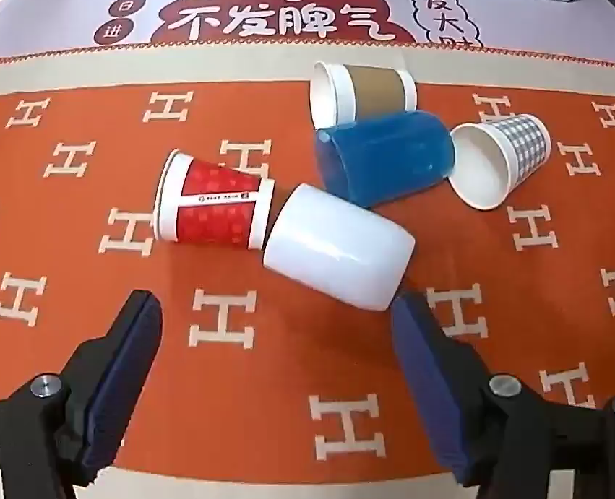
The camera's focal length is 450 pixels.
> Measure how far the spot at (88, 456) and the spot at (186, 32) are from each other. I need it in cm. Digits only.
53.6
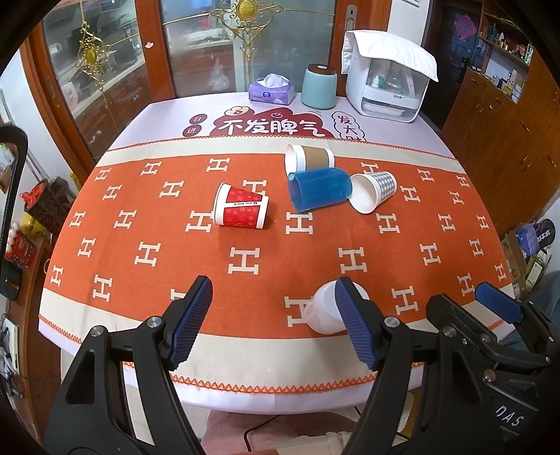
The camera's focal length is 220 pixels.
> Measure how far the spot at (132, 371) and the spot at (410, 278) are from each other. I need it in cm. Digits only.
48.1
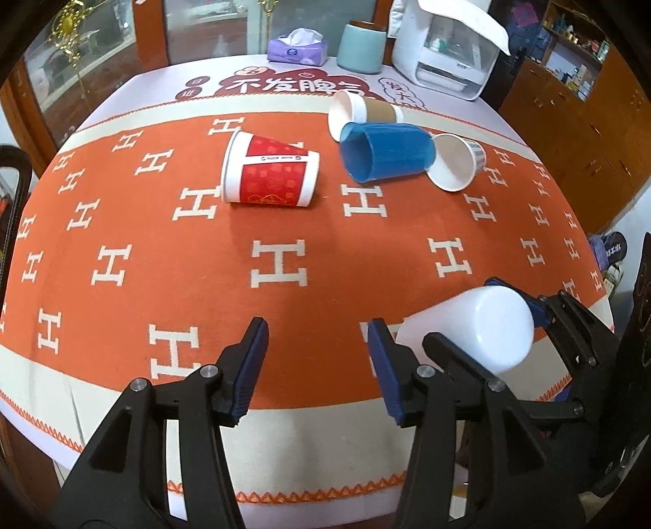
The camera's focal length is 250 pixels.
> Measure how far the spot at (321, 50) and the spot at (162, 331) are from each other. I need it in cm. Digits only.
62.8
